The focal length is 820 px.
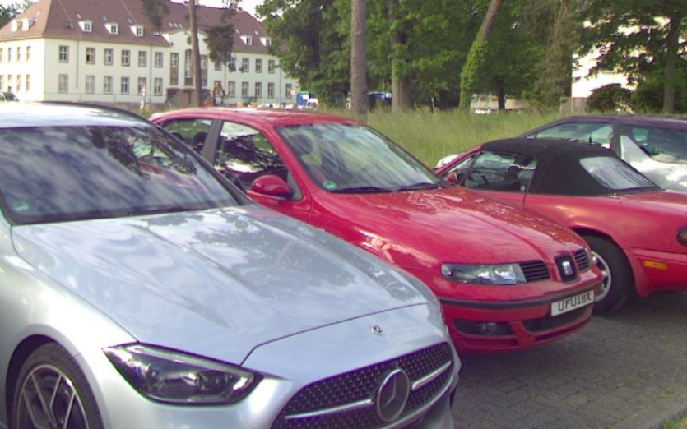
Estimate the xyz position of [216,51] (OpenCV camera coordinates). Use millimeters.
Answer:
(-8874, -10918, 56063)

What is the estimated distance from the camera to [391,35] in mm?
48429

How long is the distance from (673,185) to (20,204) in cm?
575

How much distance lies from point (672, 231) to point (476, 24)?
44.2 m

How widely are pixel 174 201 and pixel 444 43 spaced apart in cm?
4633

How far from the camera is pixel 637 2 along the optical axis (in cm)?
5220

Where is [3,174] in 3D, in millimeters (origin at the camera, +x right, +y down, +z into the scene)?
(-1580, -163, 3618)

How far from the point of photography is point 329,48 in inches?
2979

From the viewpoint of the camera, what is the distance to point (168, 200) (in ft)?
12.9

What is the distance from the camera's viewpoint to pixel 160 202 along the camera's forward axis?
3.88m

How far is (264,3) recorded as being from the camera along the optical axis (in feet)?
249

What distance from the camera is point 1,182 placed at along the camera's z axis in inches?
137

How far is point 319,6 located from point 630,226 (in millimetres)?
68818

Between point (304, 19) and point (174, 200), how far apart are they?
7158 cm

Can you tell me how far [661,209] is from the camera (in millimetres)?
6565

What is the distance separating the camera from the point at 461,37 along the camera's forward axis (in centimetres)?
4829

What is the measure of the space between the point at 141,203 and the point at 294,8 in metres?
73.2

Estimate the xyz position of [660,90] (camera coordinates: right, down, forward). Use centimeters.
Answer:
(2311, -911, 6588)
